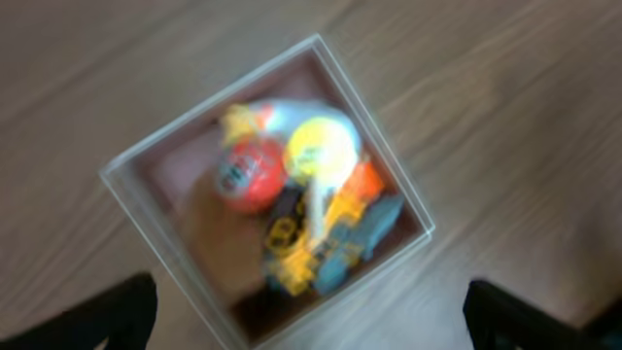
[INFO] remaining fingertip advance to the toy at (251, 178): 5.8 in
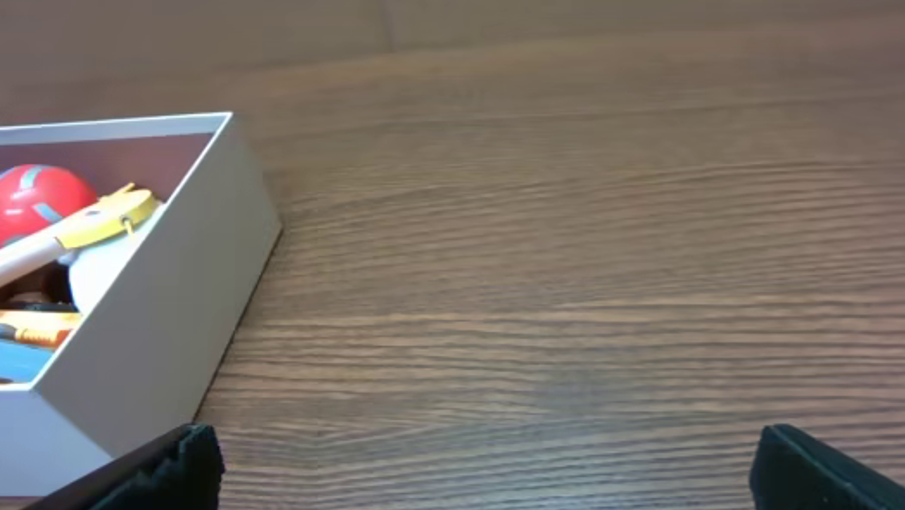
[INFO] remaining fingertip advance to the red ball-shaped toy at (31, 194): 8.1 in
